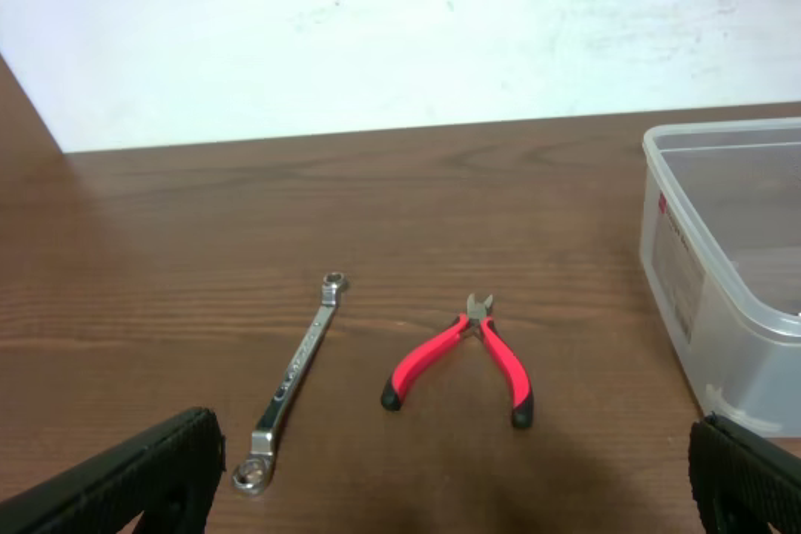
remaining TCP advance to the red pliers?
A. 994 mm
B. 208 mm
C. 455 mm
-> B.
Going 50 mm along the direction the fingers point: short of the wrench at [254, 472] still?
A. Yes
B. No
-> A.
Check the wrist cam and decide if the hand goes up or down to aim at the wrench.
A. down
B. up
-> A.
